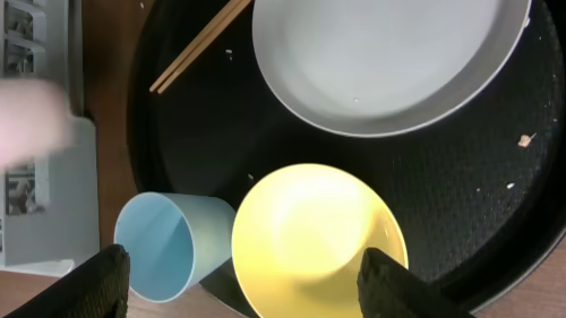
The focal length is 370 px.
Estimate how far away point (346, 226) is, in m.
0.273
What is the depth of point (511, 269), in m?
0.215
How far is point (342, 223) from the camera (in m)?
0.275
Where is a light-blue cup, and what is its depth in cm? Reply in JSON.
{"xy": [160, 250], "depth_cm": 29.7}
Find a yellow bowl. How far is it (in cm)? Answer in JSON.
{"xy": [318, 245], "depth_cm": 28.3}
